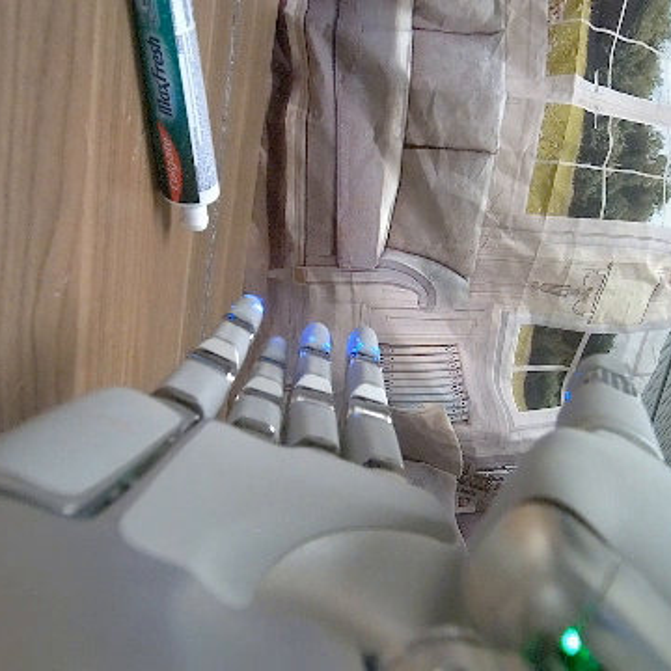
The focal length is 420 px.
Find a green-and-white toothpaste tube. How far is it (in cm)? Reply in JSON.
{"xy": [166, 28], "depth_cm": 21.4}
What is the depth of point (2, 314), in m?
0.154
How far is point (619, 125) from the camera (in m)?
0.669
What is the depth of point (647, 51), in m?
0.677
